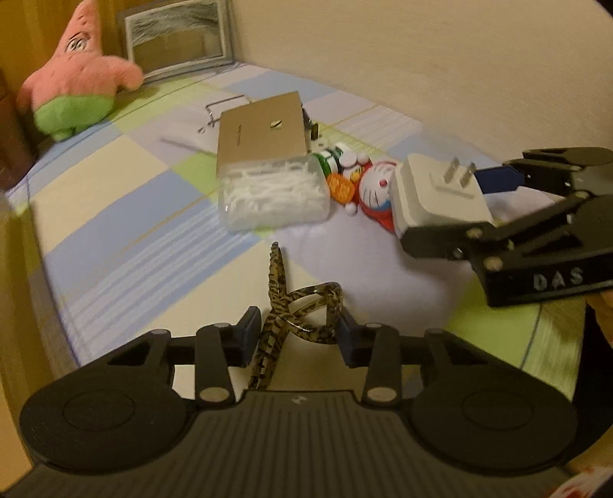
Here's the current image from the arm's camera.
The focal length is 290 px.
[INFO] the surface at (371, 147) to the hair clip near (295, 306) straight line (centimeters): 21.3
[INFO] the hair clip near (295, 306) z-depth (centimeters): 17.1
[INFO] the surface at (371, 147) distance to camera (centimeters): 30.3
